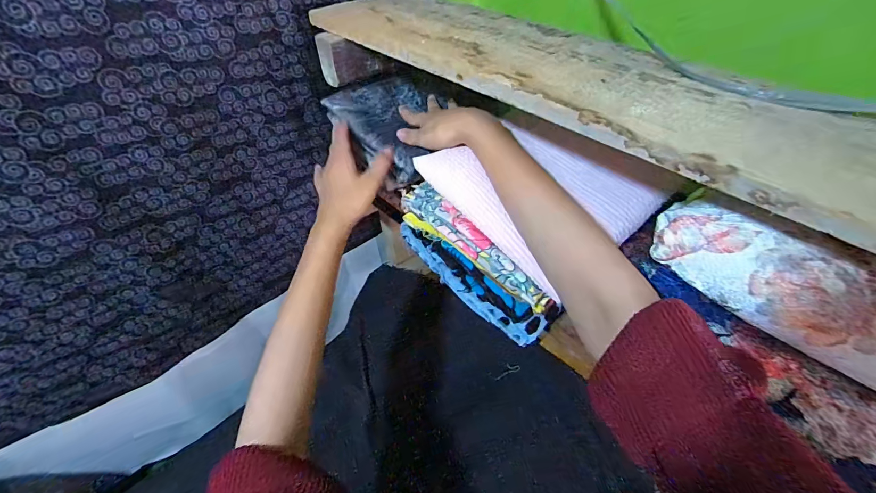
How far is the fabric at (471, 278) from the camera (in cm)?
40.3
